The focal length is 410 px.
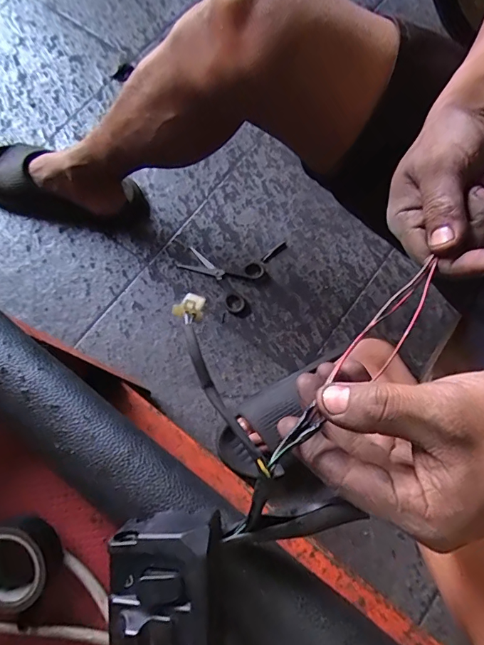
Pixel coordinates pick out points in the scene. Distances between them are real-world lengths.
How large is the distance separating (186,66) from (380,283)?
423 millimetres

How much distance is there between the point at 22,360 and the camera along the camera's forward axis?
0.247 meters

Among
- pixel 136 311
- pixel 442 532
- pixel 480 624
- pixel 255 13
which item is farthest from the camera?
pixel 136 311

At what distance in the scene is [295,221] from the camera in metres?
0.676

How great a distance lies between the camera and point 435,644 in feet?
1.320

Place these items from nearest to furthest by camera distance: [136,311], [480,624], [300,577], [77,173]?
[300,577] → [480,624] → [77,173] → [136,311]

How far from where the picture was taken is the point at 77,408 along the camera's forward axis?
23.9cm

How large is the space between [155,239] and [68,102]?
1.070ft

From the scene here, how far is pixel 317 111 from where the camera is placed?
1.138 feet

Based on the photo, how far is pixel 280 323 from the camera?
0.635 metres

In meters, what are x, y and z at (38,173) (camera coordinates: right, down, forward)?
(-0.307, -0.225, 0.616)

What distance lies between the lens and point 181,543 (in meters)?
0.187

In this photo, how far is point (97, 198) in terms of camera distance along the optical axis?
62.2 centimetres

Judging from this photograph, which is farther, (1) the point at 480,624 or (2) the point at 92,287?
(2) the point at 92,287

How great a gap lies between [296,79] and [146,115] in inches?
7.30

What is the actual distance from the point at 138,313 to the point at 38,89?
48.5 centimetres

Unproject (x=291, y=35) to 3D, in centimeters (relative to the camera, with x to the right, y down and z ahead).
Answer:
(3.7, -21.3, 30.1)

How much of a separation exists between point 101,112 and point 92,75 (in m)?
0.081

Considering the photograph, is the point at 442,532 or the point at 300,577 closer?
the point at 442,532

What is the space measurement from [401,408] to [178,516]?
4.79 inches

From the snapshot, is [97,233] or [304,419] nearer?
[304,419]

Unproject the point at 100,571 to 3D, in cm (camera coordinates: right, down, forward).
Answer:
(-8.3, 14.5, 24.6)

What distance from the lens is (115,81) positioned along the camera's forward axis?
0.761 meters
